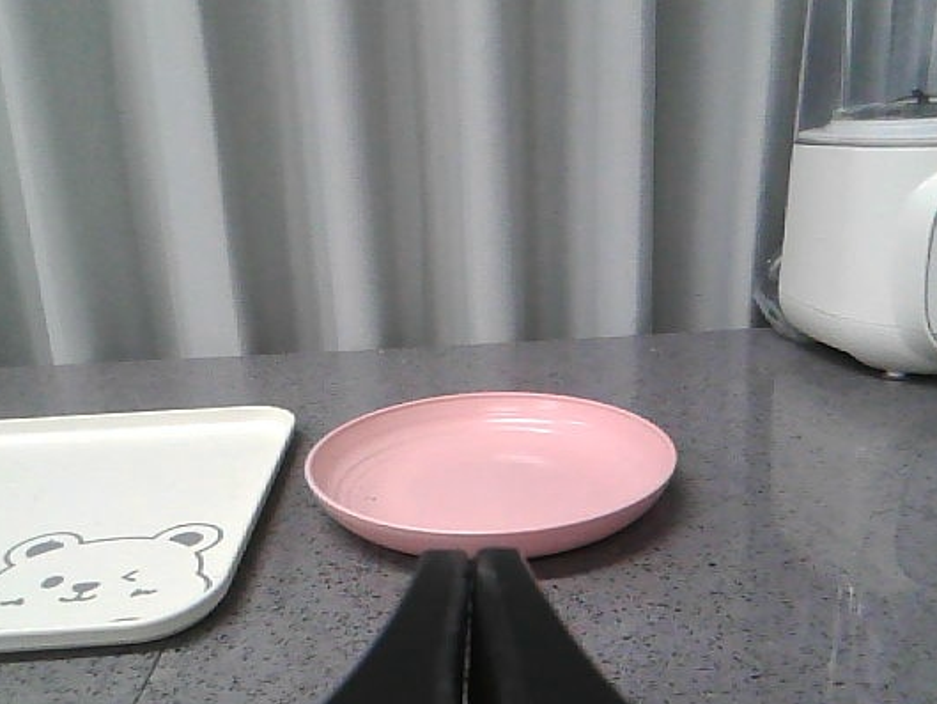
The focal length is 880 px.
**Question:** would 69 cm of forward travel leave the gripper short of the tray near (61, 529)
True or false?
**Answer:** False.

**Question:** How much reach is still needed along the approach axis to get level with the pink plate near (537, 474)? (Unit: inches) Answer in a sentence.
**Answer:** Looking down the gripper's axis, the fingertips are behind the pink plate near (537, 474) by 13.6 in.

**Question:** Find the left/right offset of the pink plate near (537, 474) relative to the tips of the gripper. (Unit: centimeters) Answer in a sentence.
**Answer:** For the fingers to line up with the pink plate near (537, 474), the hand should shift 4.0 cm to the right.

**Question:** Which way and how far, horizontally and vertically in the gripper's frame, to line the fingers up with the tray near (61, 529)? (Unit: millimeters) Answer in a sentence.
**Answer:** The in-plane displacement from the gripper axis to the tray near (61, 529) amounts to 212 mm to the left and 160 mm down.

